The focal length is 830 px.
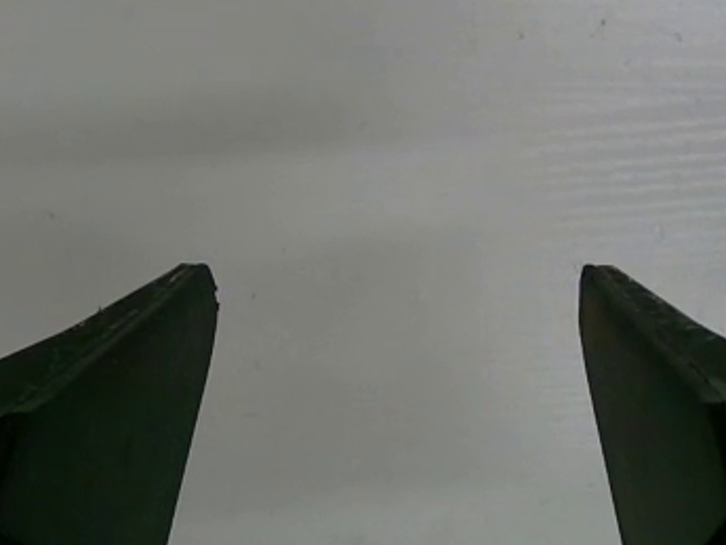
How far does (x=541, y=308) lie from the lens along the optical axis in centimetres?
23.7

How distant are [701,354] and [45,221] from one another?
0.656ft

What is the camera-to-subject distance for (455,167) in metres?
0.228

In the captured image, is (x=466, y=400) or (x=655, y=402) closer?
(x=655, y=402)

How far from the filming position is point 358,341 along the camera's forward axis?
246 mm

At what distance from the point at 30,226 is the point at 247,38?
0.278ft

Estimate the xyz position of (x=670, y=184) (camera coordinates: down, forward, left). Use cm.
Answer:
(-2.5, 22.3, -8.6)

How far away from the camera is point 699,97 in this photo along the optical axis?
21.5cm

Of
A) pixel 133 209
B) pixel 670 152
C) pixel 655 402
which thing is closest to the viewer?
pixel 655 402

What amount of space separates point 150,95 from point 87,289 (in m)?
0.061

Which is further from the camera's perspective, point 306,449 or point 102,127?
point 306,449

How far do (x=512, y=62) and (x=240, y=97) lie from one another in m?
0.076

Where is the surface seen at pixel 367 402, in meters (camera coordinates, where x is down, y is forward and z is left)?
(0.038, 0.251, -0.002)

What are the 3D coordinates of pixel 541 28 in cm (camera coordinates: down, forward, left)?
(-6.6, 21.4, -4.8)

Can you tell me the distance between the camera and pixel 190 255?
243 mm

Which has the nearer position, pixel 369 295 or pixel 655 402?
pixel 655 402

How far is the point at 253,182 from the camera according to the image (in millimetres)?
235

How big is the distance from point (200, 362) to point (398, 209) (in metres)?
0.098

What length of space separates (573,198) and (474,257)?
33 mm

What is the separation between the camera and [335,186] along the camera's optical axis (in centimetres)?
23.3

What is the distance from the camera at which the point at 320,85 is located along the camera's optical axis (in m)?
0.225

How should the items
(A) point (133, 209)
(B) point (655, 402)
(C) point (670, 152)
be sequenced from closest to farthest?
1. (B) point (655, 402)
2. (C) point (670, 152)
3. (A) point (133, 209)

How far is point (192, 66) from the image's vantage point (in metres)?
0.227
